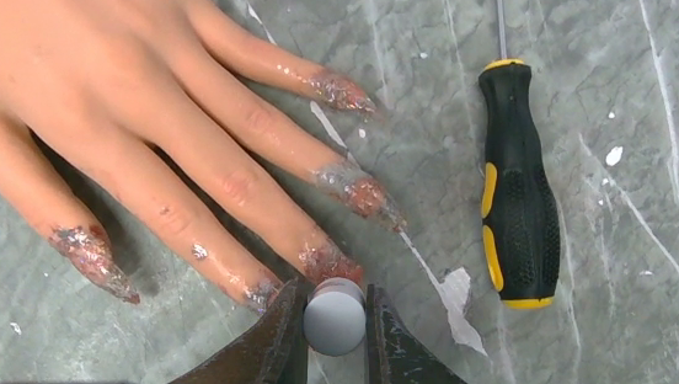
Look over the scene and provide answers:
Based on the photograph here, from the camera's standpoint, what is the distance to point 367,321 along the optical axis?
0.117 meters

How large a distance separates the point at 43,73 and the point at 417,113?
0.117 metres

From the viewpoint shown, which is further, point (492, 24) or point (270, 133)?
point (492, 24)

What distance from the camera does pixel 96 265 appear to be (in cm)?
16.3

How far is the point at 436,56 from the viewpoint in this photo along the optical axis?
196 mm

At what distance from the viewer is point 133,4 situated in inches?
6.25

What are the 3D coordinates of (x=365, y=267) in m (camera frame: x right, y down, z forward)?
(0.010, 0.027, 0.188)

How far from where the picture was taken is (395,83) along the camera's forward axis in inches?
7.63

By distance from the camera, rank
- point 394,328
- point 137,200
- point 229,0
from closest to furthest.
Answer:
point 394,328
point 137,200
point 229,0

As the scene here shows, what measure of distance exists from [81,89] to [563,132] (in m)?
0.162

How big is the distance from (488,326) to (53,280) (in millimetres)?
152

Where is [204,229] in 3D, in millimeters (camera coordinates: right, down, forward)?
(-40, 11, 160)

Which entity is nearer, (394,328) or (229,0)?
(394,328)

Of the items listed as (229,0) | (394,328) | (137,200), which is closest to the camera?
(394,328)

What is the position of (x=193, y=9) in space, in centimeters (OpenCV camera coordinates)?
(-4.5, -5.6, 17.1)

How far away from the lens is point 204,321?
182mm

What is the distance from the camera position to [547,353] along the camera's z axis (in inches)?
7.51

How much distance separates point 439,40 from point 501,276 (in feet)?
0.288

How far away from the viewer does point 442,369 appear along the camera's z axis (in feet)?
0.270

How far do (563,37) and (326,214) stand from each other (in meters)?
0.112

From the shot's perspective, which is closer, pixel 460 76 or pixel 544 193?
pixel 544 193

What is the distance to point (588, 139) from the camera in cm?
19.8

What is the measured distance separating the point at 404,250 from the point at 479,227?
2.9cm
